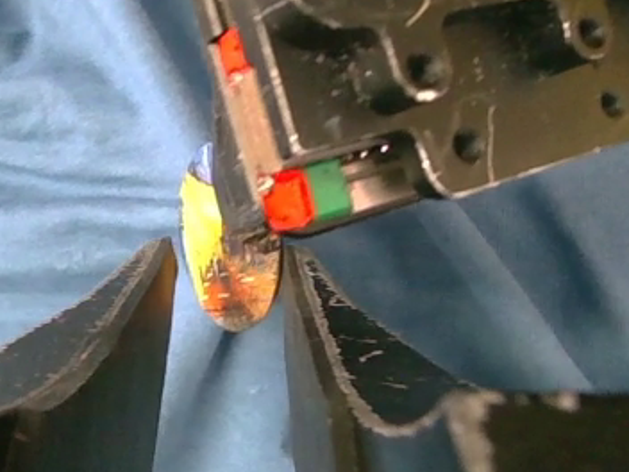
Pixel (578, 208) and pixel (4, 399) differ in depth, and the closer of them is pixel (4, 399).
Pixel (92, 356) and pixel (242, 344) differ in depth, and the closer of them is pixel (92, 356).
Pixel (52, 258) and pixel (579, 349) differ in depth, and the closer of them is pixel (579, 349).
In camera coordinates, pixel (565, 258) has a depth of 18.9 cm.
